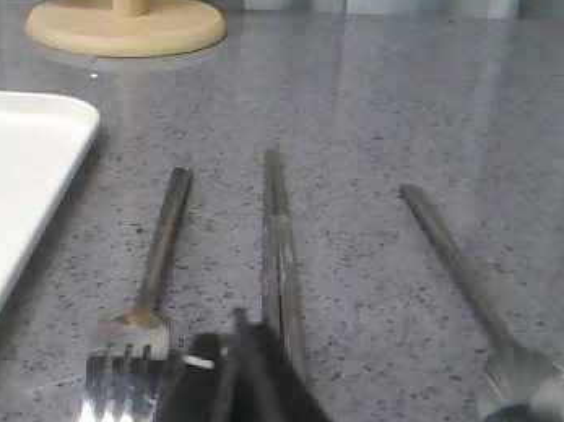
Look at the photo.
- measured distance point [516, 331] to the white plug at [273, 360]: white plug not visible
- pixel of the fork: [142, 330]
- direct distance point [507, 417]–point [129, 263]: 144 millimeters
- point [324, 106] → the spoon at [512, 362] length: 252 millimeters
